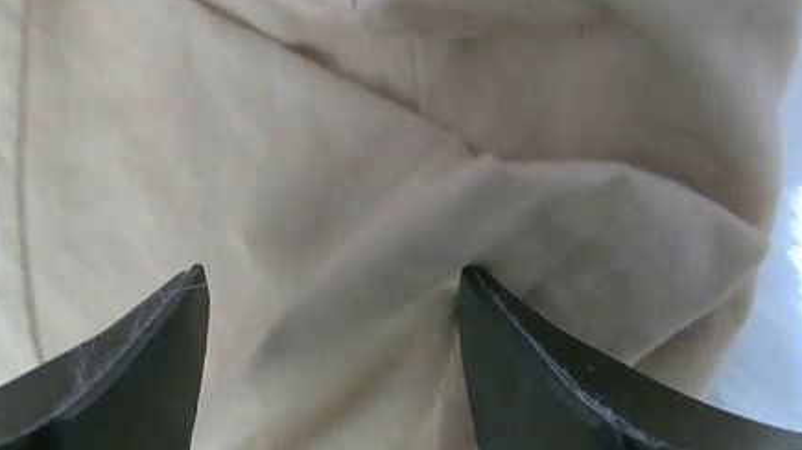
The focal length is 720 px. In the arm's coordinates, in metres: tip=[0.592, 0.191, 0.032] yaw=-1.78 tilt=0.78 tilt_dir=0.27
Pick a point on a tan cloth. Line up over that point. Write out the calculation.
Tan cloth: pixel (334, 24)
Going straight down, the gripper lands at: (332, 288)
Offset right in the image ≈ -0.003 m
Offset up in the image ≈ 0.054 m
Image right, in the arm's axes = (cos(yaw), sin(yaw)) = (cos(-1.78), sin(-1.78)) = (-0.208, -0.978)
Image up, in the arm's axes = (-sin(yaw), cos(yaw)) = (0.978, -0.208)
Move = offset right × image right + offset up × image up = -0.003 × (-0.208, -0.978) + 0.054 × (0.978, -0.208) = (0.053, -0.008) m
Target = tip + move = (0.592, 0.191) + (0.053, -0.008) = (0.645, 0.183) m
Distance to move = √(0.053² + (-0.008)²) = 0.054 m
Already lined up (within 0.02 m)? 0.054 ≥ 0.02, so no
